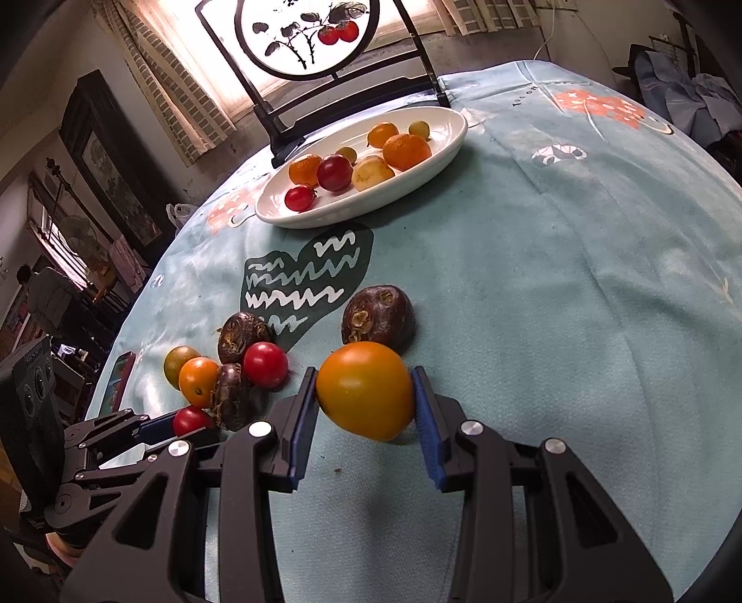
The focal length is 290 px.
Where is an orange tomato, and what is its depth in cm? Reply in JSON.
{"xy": [366, 389], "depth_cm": 9.9}
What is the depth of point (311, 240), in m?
0.253
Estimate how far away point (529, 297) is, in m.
0.133
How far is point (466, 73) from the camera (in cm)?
47.0
